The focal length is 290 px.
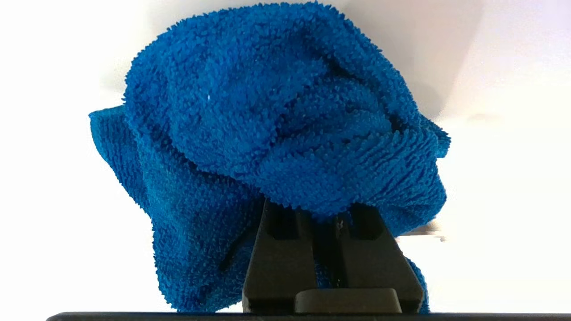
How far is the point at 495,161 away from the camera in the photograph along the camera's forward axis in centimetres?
16.1

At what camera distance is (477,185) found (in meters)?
0.16

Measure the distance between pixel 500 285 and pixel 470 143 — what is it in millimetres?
90

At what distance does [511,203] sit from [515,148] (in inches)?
1.21

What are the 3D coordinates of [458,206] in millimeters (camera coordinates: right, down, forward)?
(98, 24, 164)

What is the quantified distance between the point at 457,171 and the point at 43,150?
0.788 feet

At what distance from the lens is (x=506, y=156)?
160mm

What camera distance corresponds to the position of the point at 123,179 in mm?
125

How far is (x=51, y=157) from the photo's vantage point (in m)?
0.17

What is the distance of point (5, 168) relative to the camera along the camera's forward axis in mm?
167

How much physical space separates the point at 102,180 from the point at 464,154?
21.2 centimetres

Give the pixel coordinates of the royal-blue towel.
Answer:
[276,134]

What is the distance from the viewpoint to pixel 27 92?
0.542 feet

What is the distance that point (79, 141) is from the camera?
0.565ft

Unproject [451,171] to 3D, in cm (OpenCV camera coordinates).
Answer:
(9.4, 0.4, 16.3)
